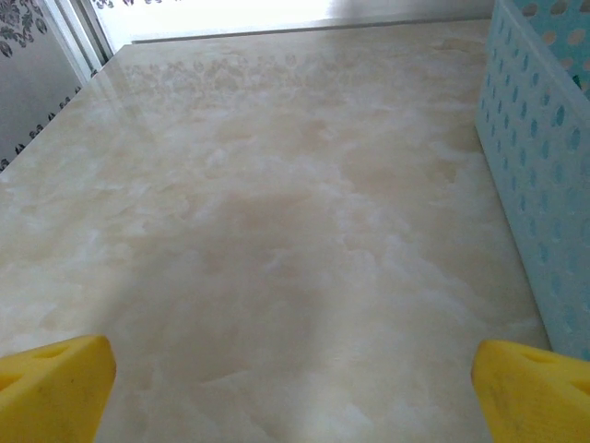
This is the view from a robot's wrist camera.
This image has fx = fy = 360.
**Question:** How far ahead of your fingertips is the light blue basket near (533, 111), counting only the way the gripper faces in m? Digits only.
**Answer:** 0.088

**Question:** Tell me the sideways offset of the light blue basket relative to the end effector. Measure in m. Digits only. Count right as positive.
**Answer:** 0.101

